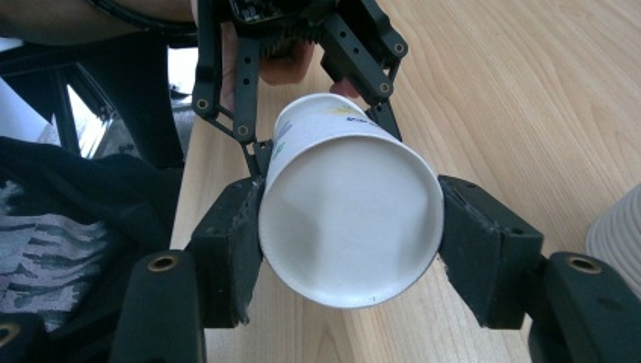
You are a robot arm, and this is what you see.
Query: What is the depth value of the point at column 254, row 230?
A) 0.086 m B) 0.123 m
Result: A
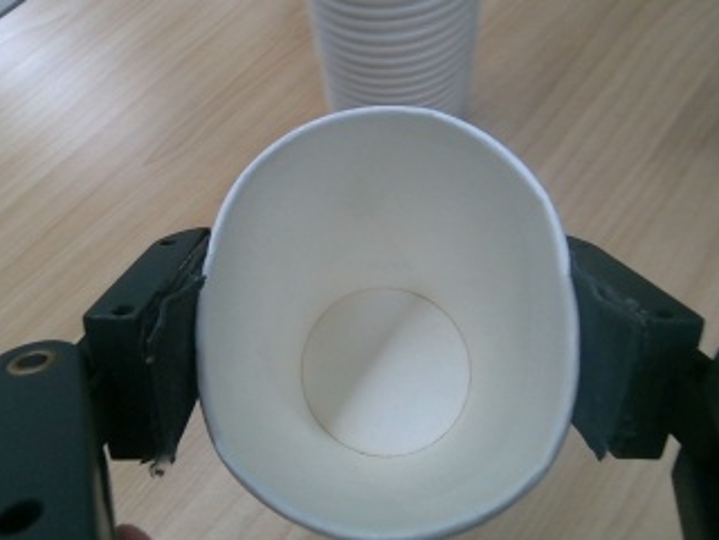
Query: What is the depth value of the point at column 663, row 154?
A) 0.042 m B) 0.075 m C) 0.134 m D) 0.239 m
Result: D
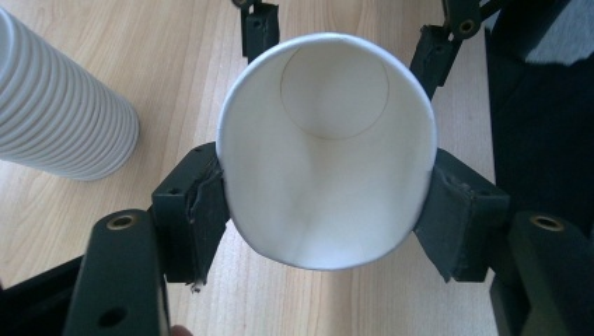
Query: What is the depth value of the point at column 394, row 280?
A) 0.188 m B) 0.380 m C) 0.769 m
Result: A
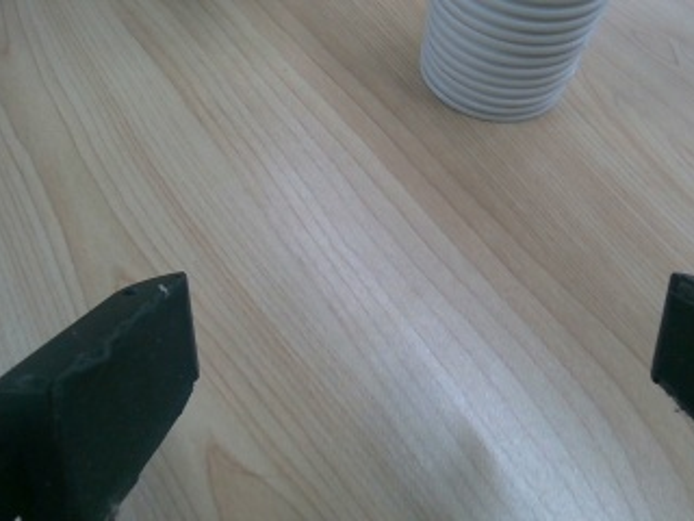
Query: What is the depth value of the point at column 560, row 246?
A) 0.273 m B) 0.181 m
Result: B
